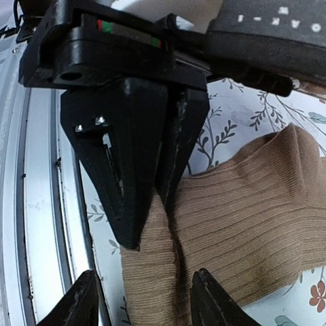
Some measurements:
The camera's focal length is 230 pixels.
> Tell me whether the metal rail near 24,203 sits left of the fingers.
Yes.
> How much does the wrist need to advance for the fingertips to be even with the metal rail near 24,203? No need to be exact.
0.06 m.
